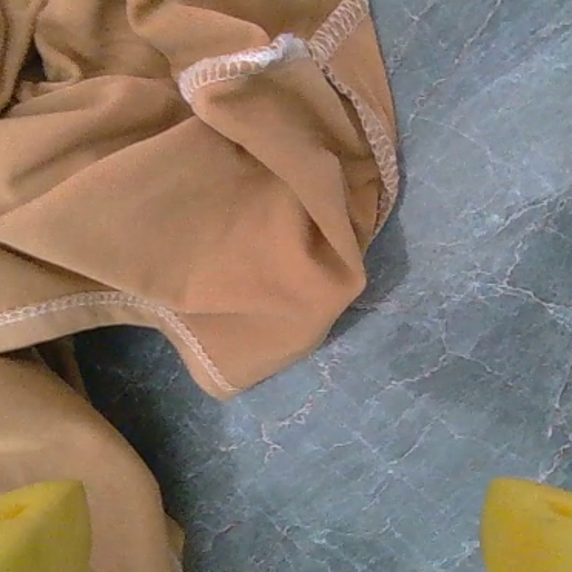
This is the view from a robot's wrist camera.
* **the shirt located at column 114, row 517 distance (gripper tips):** 11.1cm
